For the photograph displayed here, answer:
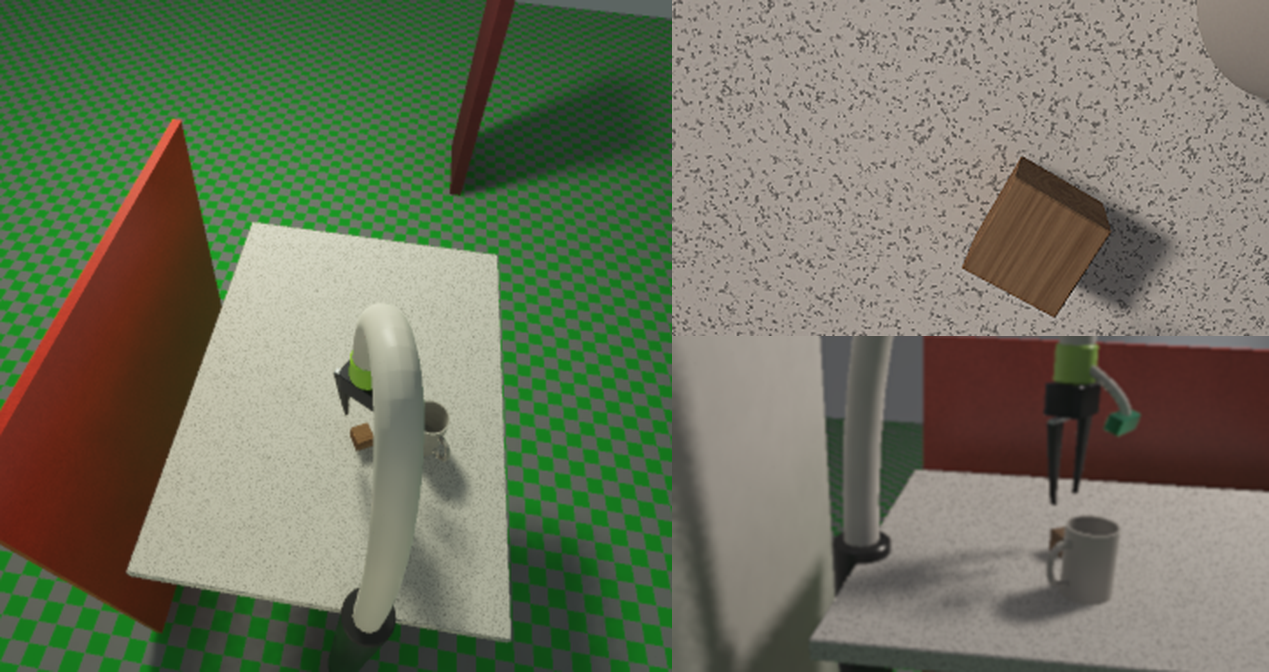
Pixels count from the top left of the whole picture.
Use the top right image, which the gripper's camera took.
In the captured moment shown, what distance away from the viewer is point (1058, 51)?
201 millimetres

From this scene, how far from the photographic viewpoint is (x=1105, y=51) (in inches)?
7.79

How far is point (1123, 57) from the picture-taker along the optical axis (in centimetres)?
19.7

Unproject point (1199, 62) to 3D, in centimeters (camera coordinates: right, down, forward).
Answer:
(8.3, -3.8, 19.3)

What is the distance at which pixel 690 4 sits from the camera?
0.217 metres

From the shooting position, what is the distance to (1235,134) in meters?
0.196

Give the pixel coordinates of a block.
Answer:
(1038,237)

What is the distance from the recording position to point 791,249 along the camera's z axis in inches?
9.17

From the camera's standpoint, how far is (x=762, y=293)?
0.785 feet

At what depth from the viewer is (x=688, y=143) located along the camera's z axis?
0.229 metres

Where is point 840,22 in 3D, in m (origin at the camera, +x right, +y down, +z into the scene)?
(-0.044, -0.050, 0.211)
